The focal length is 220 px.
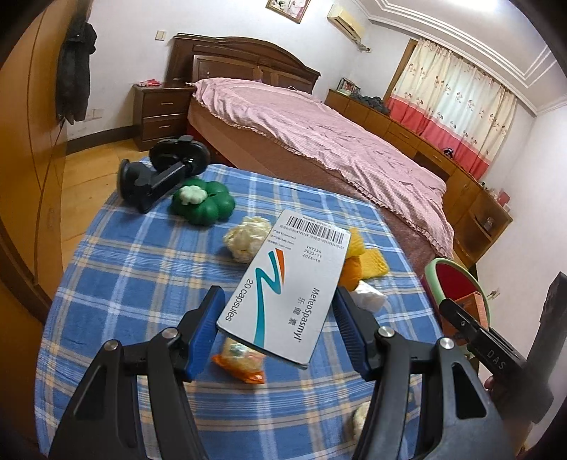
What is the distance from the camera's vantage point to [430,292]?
32.9 centimetres

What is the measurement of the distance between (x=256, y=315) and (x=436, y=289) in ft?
1.232

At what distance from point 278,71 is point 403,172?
187.7 centimetres

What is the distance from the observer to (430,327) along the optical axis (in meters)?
0.279

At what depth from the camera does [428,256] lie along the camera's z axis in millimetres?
747

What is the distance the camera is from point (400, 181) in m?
0.998

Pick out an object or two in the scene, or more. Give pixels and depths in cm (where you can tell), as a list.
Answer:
- black phone mount [160,173]
- orange snack wrapper [241,359]: 16.5 cm
- green flower-shaped toy [204,202]: 28.8 cm
- white medicine box [284,283]: 10.9 cm
- bench [117,276]: 19.3 cm

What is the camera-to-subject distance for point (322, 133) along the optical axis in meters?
1.270

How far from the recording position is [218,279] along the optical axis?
242 millimetres

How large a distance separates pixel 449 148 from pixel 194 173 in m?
3.456

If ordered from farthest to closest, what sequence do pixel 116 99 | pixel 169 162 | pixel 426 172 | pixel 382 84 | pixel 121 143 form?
pixel 382 84 > pixel 426 172 > pixel 121 143 > pixel 116 99 > pixel 169 162

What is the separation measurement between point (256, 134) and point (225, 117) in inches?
12.21

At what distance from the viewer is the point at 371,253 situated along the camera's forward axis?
34.5 centimetres

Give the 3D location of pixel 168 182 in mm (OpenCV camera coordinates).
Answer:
(-168, -78, 286)

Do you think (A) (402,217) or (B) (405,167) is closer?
(A) (402,217)

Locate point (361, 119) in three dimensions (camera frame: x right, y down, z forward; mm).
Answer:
(1223, -1744, 2828)

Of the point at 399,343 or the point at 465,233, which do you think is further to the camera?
the point at 465,233

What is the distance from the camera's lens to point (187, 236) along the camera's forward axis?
0.270 metres
